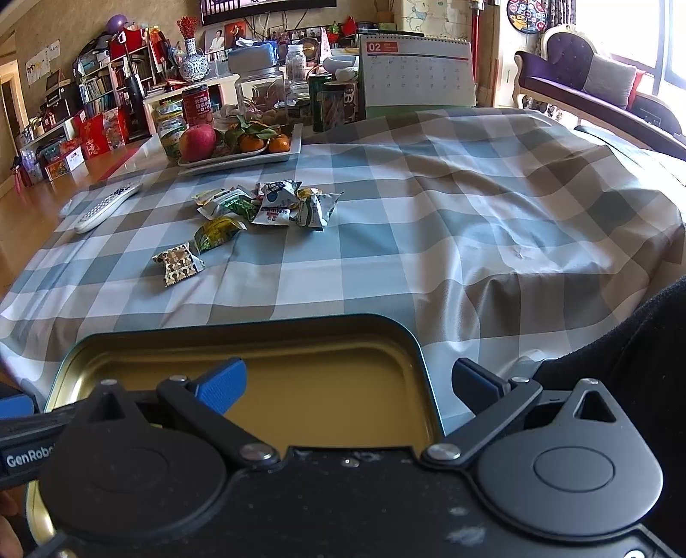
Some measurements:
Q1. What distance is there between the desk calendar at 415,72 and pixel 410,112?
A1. Around 0.093 m, point to point.

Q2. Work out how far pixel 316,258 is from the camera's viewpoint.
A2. Close to 0.346 m.

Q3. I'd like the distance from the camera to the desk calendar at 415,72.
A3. 0.554 m, roughly.

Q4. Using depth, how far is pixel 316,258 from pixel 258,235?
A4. Roughly 0.091 m in a straight line.

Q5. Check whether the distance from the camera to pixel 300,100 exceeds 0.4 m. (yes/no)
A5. yes

